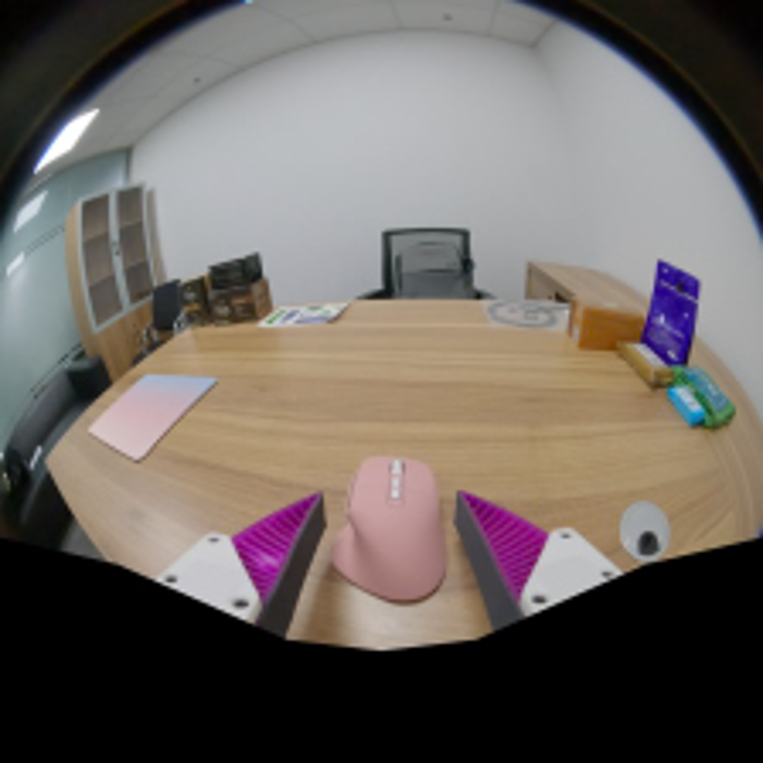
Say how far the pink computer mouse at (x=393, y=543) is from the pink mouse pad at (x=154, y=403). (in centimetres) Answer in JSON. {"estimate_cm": 46.0}
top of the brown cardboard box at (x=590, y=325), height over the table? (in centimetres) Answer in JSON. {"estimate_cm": 7.2}
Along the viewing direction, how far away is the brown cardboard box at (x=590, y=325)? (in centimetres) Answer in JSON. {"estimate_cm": 41.4}
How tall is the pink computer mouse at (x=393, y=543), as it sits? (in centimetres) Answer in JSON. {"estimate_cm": 4.2}
